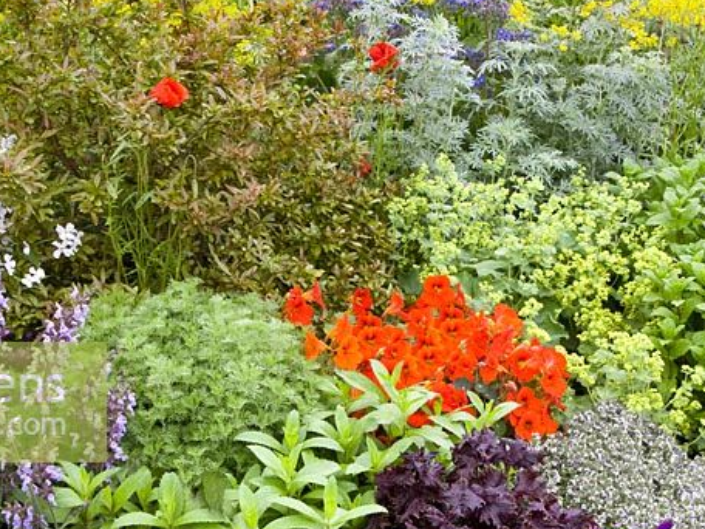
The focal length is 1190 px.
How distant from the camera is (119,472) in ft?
9.13

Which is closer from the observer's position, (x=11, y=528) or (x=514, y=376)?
(x=11, y=528)

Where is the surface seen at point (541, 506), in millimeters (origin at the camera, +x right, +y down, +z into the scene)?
(453, 579, 2816)

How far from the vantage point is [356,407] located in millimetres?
3106

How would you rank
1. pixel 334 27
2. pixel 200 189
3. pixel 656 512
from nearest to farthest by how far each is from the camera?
pixel 656 512 < pixel 200 189 < pixel 334 27

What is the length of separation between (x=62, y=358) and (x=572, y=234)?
2.28 meters

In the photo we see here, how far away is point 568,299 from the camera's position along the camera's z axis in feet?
13.4

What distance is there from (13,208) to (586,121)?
2.62m

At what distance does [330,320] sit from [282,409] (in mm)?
738

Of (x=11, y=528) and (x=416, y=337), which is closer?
(x=11, y=528)

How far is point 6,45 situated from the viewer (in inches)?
142

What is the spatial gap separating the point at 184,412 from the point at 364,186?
5.31 feet

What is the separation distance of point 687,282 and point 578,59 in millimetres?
1922

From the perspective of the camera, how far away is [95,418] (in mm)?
2739

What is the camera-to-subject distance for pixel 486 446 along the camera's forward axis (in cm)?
294

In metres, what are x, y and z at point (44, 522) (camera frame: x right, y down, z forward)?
(-0.69, 0.58, 2.63)

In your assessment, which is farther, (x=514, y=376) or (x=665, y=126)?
(x=665, y=126)

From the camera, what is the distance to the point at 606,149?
5.10 metres

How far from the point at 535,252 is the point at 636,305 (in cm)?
39

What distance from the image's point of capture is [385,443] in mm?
3177

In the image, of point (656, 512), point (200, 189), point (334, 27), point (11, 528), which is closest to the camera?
point (11, 528)

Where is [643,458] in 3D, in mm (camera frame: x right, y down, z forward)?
(844, 562, 3412)

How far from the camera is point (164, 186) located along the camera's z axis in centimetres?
364
